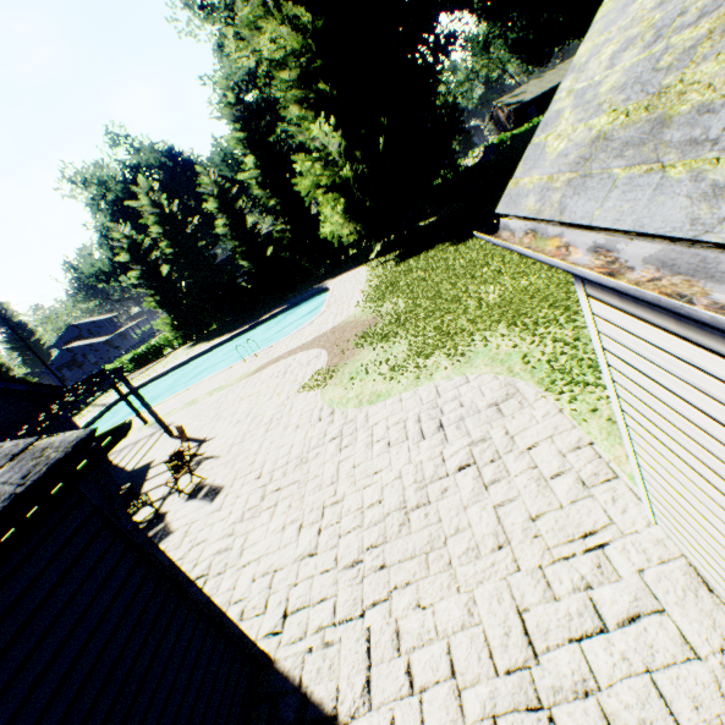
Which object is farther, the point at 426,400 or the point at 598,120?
the point at 426,400

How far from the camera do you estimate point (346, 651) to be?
4.46m

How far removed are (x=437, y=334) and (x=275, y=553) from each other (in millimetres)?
6872

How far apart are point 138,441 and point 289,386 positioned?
27.0ft

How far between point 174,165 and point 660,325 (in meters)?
61.6

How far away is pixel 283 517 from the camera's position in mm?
7232

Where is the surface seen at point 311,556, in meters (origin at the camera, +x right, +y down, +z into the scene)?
(-0.78, 2.97, 6.01)

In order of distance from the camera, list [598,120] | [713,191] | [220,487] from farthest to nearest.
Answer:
[220,487] > [598,120] > [713,191]

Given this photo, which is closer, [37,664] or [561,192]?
[561,192]

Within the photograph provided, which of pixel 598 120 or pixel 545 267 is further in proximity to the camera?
pixel 545 267

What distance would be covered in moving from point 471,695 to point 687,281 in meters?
3.90

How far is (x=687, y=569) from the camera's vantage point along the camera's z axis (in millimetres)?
3490

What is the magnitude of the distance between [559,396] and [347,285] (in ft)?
64.3

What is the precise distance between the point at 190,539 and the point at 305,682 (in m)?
4.77

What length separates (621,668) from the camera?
3157mm

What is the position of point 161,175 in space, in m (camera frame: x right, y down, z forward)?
(-25.97, -24.31, 51.46)

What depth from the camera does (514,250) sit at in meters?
2.78

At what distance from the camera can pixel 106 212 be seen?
1815 inches

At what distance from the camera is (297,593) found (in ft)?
18.2

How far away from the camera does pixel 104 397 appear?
36.3 m

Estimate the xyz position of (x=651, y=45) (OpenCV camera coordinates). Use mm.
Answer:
(1553, -1704, 2058)

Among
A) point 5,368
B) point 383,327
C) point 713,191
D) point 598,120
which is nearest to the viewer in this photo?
point 713,191

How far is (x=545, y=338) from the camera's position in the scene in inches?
314
